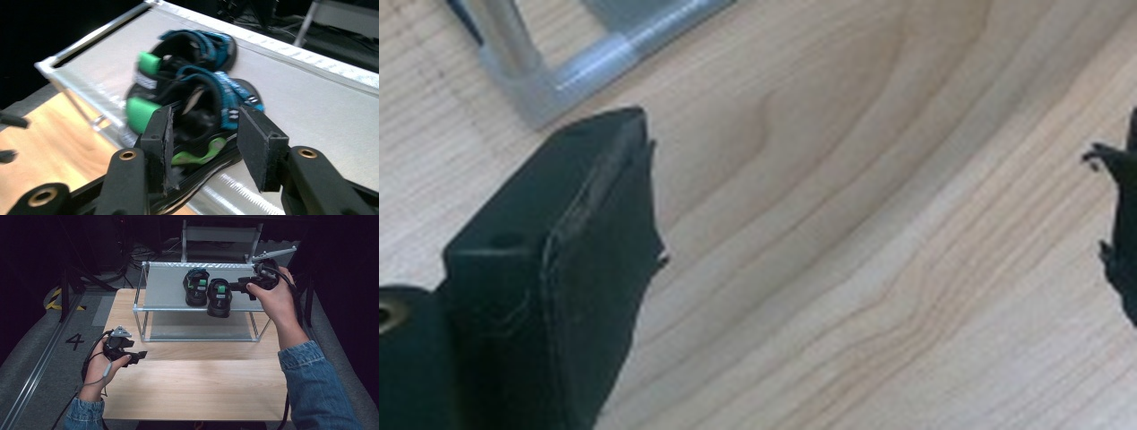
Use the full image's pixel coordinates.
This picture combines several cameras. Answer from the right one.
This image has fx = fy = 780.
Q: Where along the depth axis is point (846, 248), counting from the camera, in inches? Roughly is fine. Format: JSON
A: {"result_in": 8}
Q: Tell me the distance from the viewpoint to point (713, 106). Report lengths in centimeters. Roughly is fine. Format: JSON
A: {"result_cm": 22}
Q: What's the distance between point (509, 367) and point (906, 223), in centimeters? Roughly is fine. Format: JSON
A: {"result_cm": 15}
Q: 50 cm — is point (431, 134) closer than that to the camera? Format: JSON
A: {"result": true}
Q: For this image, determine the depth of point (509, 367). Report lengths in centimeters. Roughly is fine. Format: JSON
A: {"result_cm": 8}
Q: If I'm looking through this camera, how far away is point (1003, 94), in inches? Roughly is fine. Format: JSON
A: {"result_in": 9}
